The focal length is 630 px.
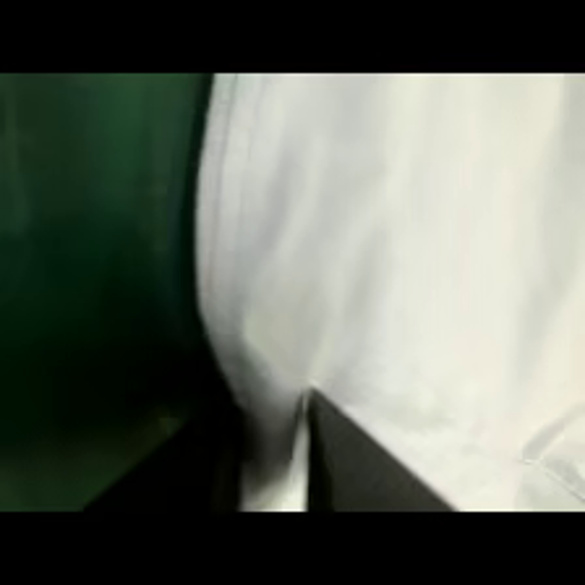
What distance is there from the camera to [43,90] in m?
0.125
